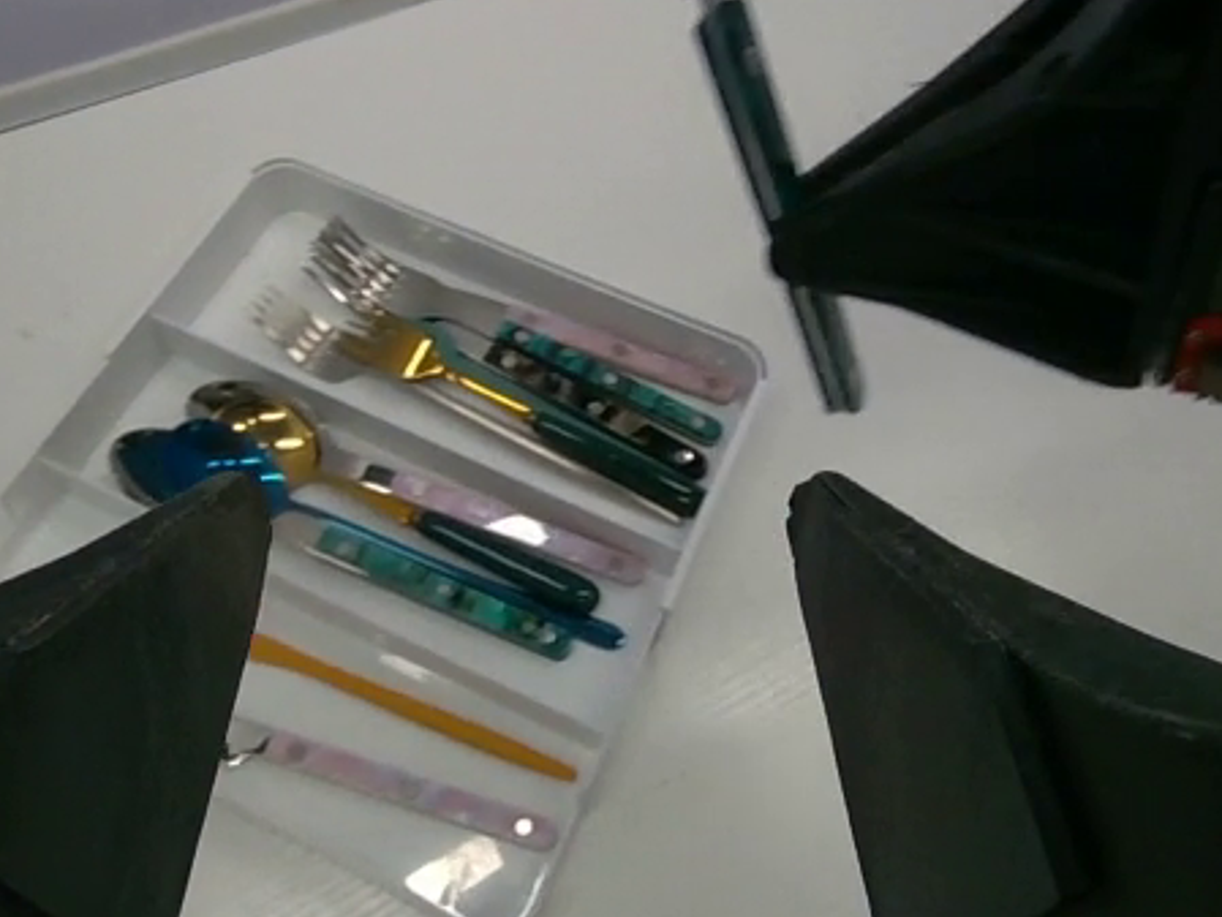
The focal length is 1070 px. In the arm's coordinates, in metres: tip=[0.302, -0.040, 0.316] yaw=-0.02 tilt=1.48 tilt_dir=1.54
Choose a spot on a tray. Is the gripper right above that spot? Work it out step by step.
Tray: at (194, 336)
Going straight down, the gripper lands at: (514, 851)
Offset right in the image ≈ -0.147 m
Offset up in the image ≈ 0.207 m
Image right, in the arm's axes = (cos(yaw), sin(yaw)) = (cos(-0.02), sin(-0.02)) = (1.000, -0.020)
Image up, in the arm's axes = (-sin(yaw), cos(yaw)) = (0.020, 1.000)
Move = offset right × image right + offset up × image up = -0.147 × (1.000, -0.020) + 0.207 × (0.020, 1.000) = (-0.143, 0.210) m
Goal = tip + move = (0.302, -0.040) + (-0.143, 0.210) = (0.159, 0.170) m
Length of the move = √((-0.143)² + 0.210²) = 0.254 m
Lined up (within 0.02 m)? 0.254 ≥ 0.02, so no
